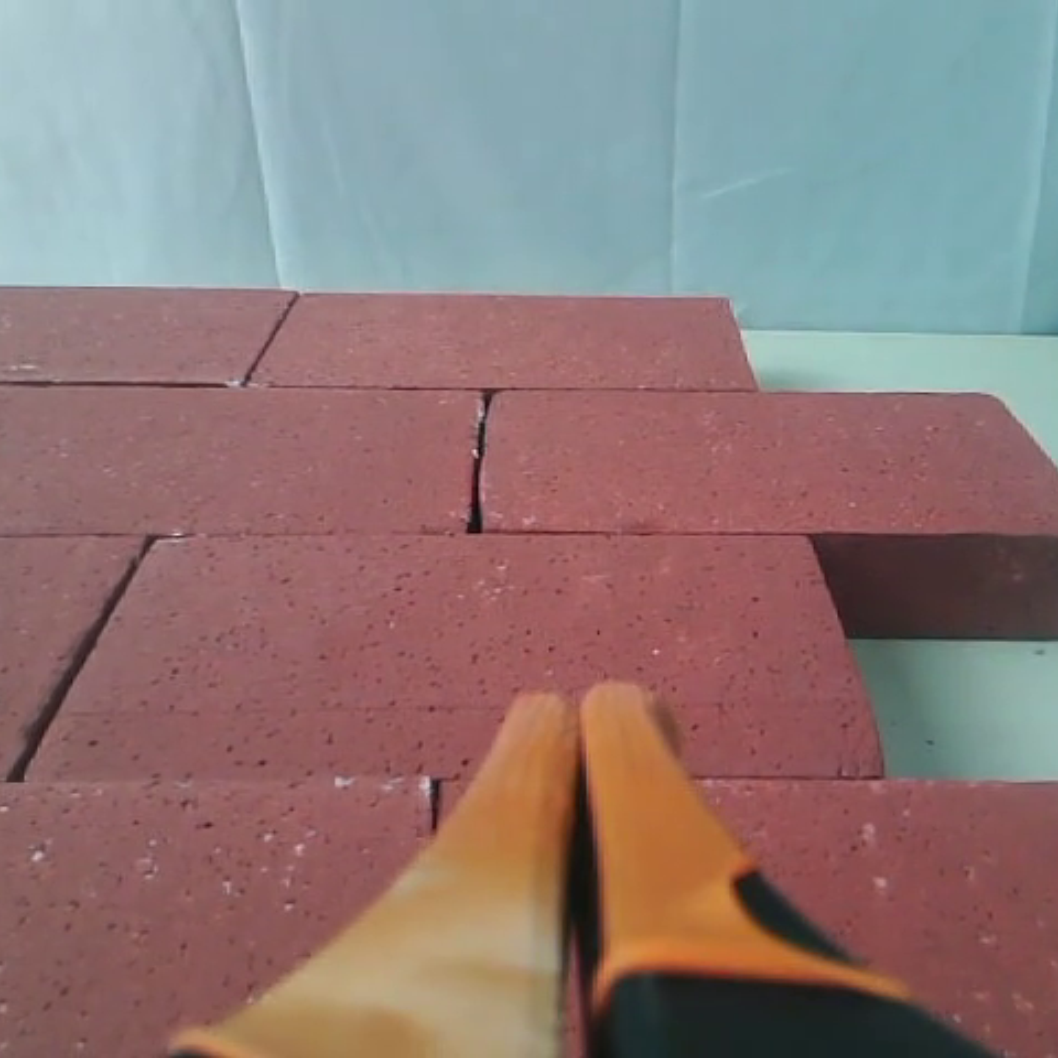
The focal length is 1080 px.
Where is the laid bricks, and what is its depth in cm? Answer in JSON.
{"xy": [463, 629], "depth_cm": 34.7}
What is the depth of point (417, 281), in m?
0.714
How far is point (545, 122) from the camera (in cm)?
66.1
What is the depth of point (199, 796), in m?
0.285
